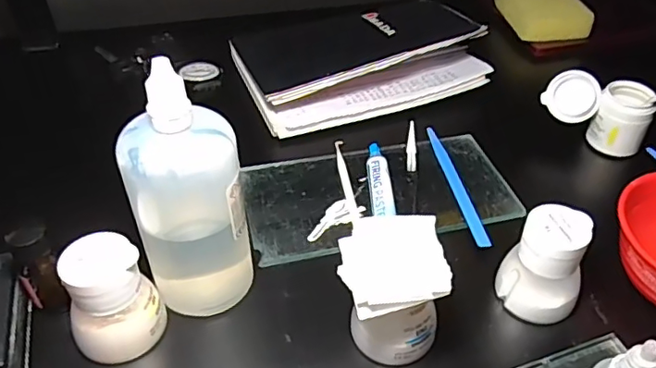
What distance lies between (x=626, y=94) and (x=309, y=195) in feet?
0.92

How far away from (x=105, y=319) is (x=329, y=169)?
20.0cm

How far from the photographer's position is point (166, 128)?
0.922 ft

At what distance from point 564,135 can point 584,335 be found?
0.700 feet

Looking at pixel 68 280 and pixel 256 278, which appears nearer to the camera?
pixel 68 280

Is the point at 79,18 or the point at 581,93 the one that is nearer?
the point at 581,93

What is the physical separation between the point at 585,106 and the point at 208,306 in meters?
0.34

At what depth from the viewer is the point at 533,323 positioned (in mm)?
342

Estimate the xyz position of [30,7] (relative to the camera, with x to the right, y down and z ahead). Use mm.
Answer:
(-295, -176, 582)

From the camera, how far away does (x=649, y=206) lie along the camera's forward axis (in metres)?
0.36

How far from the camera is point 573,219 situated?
12.74 inches

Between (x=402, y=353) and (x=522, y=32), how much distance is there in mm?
422

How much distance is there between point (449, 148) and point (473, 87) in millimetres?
88

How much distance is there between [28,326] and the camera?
1.101ft

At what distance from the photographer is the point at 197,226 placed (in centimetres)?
37.0

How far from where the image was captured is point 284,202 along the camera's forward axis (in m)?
0.42

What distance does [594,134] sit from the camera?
47.1 cm

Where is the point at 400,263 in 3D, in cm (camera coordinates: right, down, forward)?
(3.8, 4.2, 29.6)

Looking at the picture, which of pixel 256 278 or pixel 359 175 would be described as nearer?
pixel 256 278

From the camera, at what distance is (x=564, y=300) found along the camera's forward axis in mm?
339

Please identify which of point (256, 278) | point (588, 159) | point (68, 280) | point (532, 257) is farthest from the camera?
point (588, 159)

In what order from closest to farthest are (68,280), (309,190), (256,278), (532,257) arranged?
(68,280)
(532,257)
(256,278)
(309,190)

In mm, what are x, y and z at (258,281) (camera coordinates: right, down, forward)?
(-45, 64, 370)
